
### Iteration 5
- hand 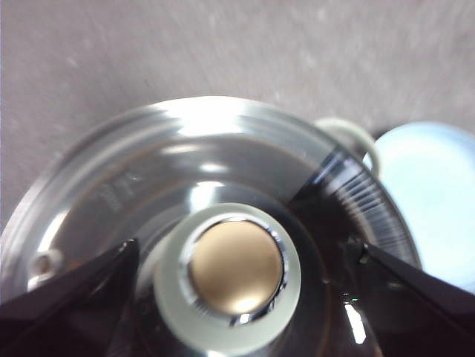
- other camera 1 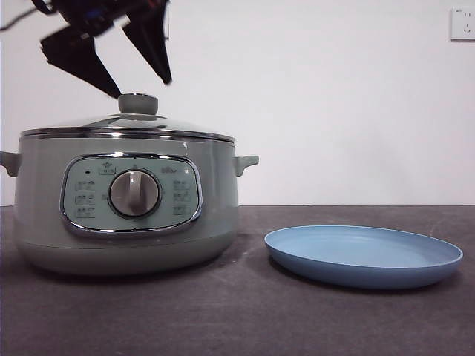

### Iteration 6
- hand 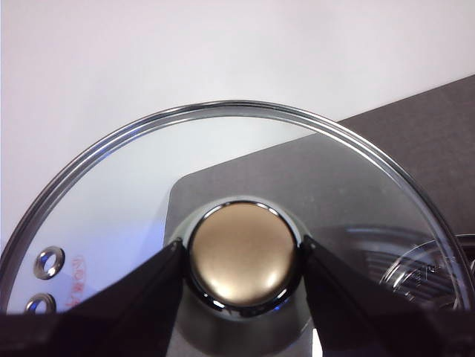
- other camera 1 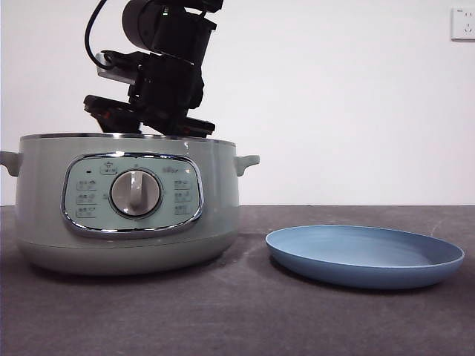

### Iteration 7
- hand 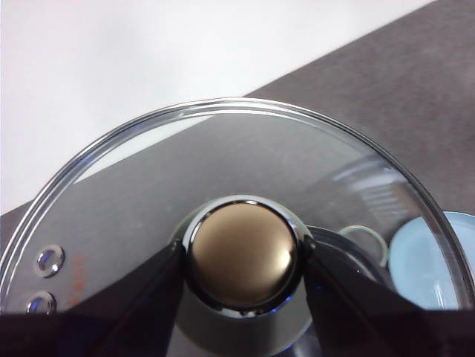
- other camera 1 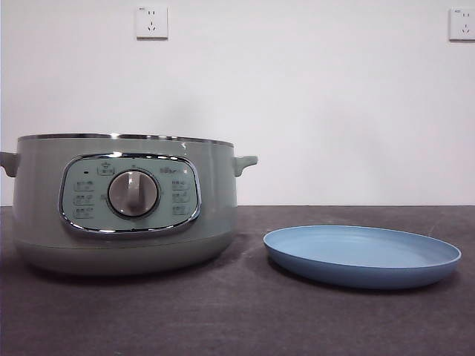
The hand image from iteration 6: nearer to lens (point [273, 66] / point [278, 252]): point [278, 252]
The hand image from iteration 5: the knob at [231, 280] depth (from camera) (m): 0.134
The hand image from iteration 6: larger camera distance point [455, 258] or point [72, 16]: point [72, 16]
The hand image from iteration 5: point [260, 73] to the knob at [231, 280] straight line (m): 0.335
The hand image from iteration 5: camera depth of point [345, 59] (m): 0.446
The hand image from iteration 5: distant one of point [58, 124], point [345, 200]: point [58, 124]
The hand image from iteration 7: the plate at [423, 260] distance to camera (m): 0.541
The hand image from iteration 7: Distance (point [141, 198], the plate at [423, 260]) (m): 0.492
